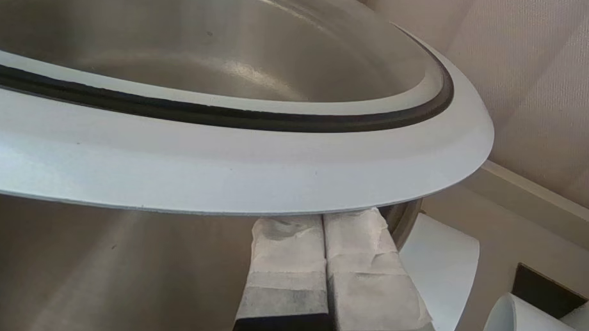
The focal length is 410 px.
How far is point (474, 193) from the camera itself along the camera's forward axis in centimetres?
41.8

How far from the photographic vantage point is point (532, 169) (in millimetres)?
397

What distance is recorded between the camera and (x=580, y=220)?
0.39m

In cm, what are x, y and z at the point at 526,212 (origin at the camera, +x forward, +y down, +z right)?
(40.4, 4.6, 22.6)

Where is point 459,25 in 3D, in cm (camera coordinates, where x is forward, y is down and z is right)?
(35.2, -11.8, 13.9)

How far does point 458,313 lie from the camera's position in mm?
199

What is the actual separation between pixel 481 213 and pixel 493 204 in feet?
0.07

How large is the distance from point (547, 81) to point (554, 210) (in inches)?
4.99

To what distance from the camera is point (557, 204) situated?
0.39 m

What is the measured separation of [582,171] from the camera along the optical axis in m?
0.38

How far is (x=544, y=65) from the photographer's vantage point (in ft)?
1.11

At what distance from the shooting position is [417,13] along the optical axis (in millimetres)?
363

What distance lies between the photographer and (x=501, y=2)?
32.9 cm

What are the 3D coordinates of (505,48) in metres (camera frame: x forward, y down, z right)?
(0.347, -0.097, 0.175)
